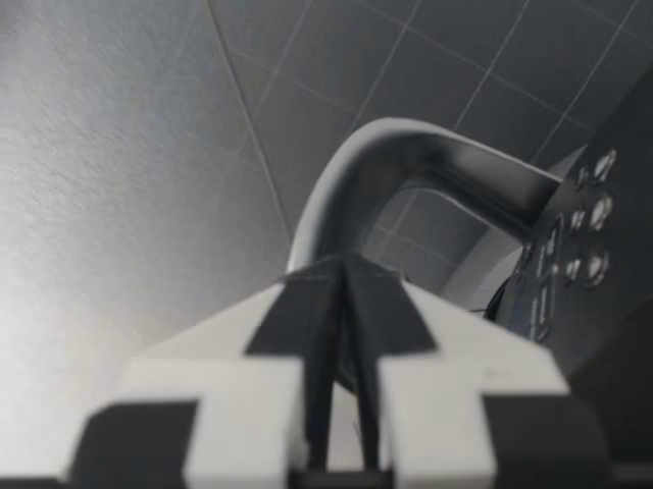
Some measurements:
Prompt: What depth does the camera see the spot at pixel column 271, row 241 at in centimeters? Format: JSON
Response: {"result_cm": 35.9}

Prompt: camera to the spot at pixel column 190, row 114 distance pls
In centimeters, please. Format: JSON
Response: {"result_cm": 33.2}

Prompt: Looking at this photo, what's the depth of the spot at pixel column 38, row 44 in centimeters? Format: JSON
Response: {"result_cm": 31.8}

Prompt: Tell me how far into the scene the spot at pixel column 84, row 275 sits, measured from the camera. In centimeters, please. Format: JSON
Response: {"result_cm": 35.9}

